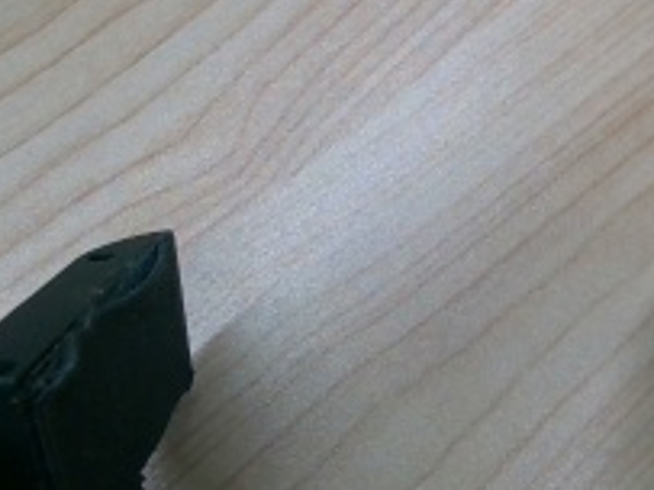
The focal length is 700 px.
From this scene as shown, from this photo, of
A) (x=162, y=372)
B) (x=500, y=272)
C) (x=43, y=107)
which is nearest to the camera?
(x=162, y=372)

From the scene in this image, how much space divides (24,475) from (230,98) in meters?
0.081

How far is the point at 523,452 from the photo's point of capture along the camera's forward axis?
0.314ft

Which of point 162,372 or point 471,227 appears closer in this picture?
point 162,372

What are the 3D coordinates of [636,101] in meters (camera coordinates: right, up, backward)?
(0.055, 0.026, -0.121)

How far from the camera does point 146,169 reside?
0.124 metres

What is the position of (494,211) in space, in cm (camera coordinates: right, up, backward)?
(2.8, 0.6, -11.3)

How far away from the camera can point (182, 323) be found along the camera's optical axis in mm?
93

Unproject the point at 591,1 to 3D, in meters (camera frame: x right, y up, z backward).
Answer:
(0.051, 0.047, -0.132)

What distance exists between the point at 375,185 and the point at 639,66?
0.054 m

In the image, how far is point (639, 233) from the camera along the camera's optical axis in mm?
109

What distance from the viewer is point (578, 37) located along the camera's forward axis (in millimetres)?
129

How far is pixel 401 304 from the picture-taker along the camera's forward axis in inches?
4.24

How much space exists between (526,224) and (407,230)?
2.0cm

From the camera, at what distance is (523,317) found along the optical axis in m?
0.105

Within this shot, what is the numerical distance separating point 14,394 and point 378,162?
7.3 centimetres

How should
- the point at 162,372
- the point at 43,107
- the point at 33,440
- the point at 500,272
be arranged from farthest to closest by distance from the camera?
1. the point at 43,107
2. the point at 500,272
3. the point at 162,372
4. the point at 33,440

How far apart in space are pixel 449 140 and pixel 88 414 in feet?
0.248

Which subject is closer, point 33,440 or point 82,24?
point 33,440

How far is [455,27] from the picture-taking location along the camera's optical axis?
13.2 centimetres

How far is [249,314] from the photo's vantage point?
0.360 feet

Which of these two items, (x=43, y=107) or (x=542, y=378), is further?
(x=43, y=107)

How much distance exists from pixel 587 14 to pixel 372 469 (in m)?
0.093
